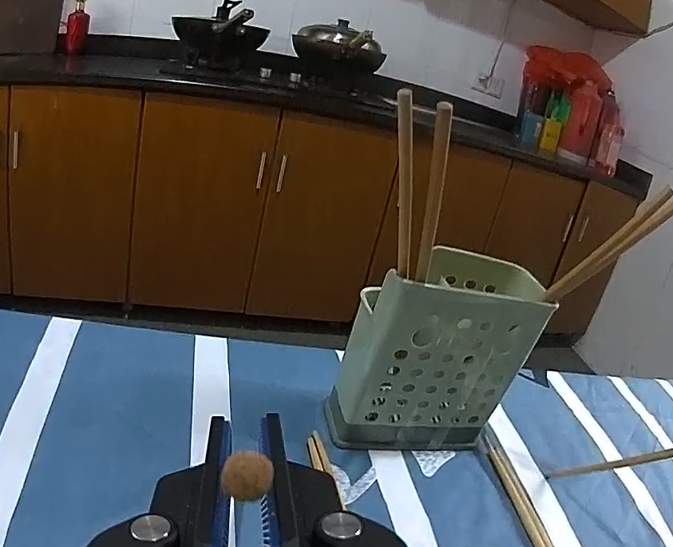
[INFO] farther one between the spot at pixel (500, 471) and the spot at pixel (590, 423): the spot at pixel (590, 423)
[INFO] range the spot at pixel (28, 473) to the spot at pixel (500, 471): 35.0 centimetres
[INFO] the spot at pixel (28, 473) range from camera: 24.2 centimetres
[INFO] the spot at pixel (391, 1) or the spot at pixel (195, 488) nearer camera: the spot at pixel (195, 488)
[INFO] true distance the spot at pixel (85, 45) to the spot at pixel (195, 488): 190.1 centimetres
